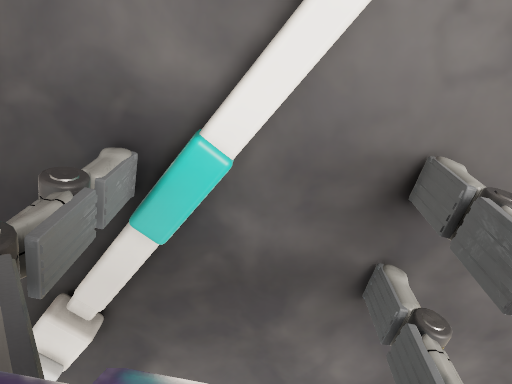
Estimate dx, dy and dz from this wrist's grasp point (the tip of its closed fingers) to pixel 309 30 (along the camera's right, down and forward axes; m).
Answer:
(0.013, -0.059, -0.034)

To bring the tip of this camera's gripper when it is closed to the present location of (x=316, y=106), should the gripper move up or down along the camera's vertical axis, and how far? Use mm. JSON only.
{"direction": "up", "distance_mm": 41}

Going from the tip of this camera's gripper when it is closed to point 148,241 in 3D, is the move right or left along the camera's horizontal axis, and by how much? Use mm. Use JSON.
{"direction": "left", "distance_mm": 50}

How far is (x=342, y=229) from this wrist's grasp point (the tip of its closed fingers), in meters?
0.04

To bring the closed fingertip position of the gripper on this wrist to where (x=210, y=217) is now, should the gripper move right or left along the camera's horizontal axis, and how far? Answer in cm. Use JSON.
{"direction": "left", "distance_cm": 2.5}

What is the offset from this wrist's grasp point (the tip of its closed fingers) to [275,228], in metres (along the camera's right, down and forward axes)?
(0.004, 0.008, 0.012)

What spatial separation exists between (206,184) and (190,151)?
0.046 ft

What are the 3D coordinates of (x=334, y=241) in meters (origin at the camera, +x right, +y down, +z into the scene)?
(0.036, 0.022, 0.161)

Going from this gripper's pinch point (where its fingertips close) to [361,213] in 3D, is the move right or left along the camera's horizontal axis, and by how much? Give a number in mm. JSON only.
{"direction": "right", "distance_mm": 41}

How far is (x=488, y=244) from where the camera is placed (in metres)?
0.10

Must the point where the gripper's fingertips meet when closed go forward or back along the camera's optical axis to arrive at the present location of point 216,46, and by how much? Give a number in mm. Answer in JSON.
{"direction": "back", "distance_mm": 20}

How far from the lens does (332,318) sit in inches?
7.11

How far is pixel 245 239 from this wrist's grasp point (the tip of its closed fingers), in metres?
0.02

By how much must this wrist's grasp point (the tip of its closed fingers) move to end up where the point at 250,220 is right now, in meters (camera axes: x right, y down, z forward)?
(-0.007, 0.005, 0.011)

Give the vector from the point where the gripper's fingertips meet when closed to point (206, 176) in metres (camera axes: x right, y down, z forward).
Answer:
(-0.023, -0.014, -0.014)

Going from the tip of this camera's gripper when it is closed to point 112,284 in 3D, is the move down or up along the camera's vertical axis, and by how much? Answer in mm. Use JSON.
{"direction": "down", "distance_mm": 34}

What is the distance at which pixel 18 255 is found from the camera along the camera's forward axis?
88 millimetres

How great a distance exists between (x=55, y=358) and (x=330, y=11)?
0.644ft

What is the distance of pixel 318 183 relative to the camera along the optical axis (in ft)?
0.49
